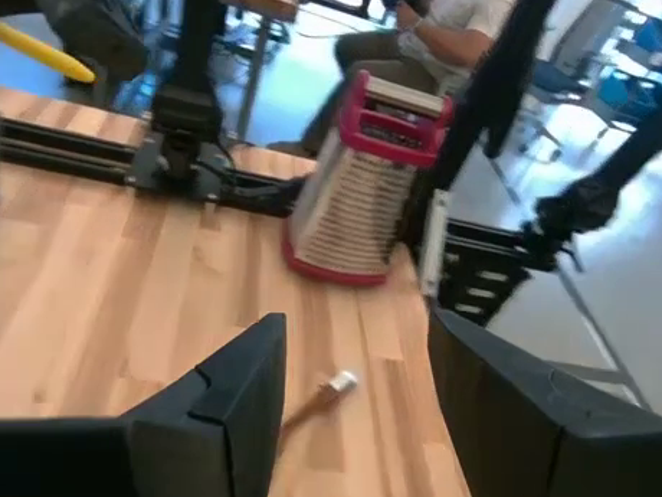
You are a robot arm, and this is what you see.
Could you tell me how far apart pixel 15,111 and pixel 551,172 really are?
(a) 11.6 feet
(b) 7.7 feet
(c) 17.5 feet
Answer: (a) 11.6 feet
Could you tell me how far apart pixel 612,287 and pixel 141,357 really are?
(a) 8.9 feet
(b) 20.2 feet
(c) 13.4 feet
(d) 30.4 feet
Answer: (a) 8.9 feet
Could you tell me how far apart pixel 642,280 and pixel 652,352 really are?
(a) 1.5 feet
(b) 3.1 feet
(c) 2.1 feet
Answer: (c) 2.1 feet
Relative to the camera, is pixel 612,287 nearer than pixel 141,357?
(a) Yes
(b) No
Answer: (b) No
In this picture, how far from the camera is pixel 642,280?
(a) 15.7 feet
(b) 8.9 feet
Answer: (b) 8.9 feet
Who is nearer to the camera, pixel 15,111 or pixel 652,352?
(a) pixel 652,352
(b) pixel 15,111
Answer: (b) pixel 15,111
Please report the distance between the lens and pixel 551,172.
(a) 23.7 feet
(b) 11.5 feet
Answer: (b) 11.5 feet
